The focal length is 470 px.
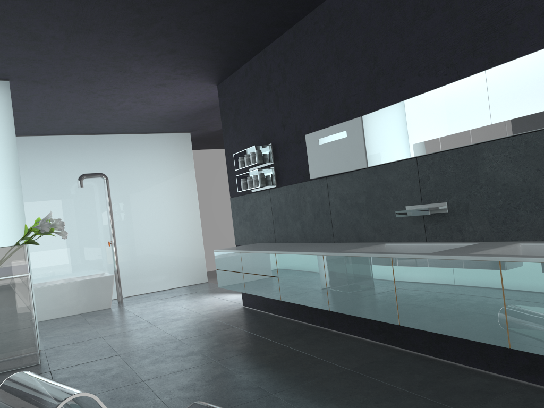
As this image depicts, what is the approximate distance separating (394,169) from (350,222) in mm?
913

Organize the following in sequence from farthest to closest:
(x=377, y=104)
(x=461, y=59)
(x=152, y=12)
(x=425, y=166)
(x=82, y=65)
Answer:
(x=82, y=65) > (x=152, y=12) > (x=377, y=104) > (x=425, y=166) > (x=461, y=59)

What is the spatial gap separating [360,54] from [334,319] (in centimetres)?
303

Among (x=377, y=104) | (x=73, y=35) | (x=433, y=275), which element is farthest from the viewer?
(x=73, y=35)

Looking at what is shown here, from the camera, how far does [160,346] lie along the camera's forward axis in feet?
19.7

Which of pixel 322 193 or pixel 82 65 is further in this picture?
pixel 82 65

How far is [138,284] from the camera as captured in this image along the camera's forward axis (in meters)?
11.0

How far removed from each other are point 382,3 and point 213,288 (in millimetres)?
7568

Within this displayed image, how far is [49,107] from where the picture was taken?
8140 millimetres

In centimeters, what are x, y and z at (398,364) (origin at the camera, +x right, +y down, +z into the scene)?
(115, 137, 430)

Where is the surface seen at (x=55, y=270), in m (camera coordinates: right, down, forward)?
(-4.67, 1.20, 10.16)

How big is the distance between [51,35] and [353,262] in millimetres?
4174

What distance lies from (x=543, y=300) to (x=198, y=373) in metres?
3.28

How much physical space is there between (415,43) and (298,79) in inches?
76.2

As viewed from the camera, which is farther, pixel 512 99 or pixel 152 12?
pixel 152 12

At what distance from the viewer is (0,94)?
647 centimetres

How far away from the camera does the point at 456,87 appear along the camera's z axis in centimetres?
382

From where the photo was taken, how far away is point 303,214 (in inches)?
238

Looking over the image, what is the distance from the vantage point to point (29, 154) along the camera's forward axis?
1004 cm

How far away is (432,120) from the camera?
4.06m

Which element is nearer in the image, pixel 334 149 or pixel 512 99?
pixel 512 99

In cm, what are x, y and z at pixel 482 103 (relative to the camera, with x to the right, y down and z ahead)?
(162, -85, 363)

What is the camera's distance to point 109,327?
7.58m
